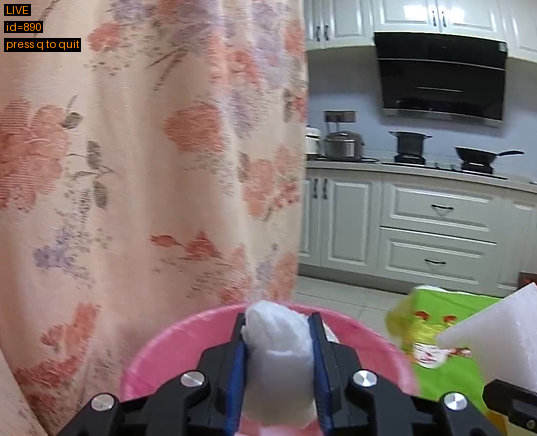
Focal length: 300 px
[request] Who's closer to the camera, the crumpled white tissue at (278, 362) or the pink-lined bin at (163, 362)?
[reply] crumpled white tissue
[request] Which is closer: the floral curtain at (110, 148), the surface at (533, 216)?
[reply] floral curtain at (110, 148)
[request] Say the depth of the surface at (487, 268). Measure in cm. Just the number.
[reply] 140.2
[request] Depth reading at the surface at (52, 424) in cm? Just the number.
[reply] 18.2
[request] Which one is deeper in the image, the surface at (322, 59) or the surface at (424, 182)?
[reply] surface at (322, 59)
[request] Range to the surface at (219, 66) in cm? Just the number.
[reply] 37.3
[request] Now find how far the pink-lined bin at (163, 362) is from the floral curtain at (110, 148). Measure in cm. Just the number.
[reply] 23.3
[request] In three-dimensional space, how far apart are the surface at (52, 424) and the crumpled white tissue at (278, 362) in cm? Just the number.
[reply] 27.8
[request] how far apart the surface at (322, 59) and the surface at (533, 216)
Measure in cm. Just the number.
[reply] 184.4
